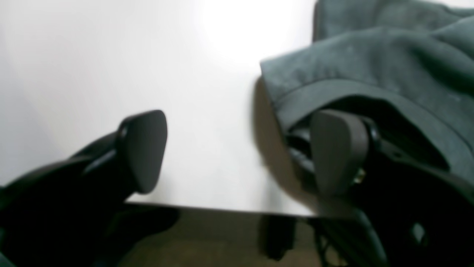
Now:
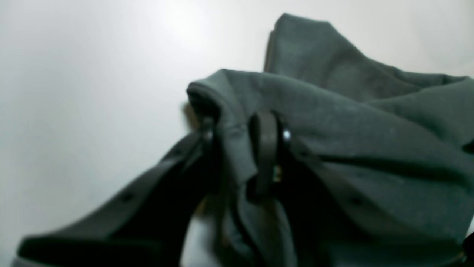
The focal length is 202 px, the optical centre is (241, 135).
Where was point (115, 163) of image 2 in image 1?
[228, 66]
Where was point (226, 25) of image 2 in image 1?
out of view
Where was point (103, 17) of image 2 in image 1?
out of view
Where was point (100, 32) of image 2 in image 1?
out of view
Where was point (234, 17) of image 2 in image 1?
out of view
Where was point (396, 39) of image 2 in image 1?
out of view
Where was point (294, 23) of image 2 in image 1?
out of view
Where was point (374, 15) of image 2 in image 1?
out of view
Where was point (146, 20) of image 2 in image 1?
out of view
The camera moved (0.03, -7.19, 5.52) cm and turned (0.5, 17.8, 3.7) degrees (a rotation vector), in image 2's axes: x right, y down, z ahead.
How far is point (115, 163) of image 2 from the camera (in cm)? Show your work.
In image 1: (228, 66)
Lens distortion: small
Corrected for the turn = (228, 66) rotated by (-0.5, -17.8, -3.7) degrees = (157, 66)
Shift in y = 66 - 163 = -97 px
Pixels from centre = 66 - 135 = -69 px
Depth = (focal length * move down - pixels from centre * move ahead) / shift = (202 * (-7.19) - (-69) * 5.52) / (-97) = (-1452.38 - (-380.88)) / (-97) = -1071.5 / (-97) = 11.0 cm
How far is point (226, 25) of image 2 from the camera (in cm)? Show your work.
In image 1: out of view, so can't triangulate
Depth: about 13.3 cm
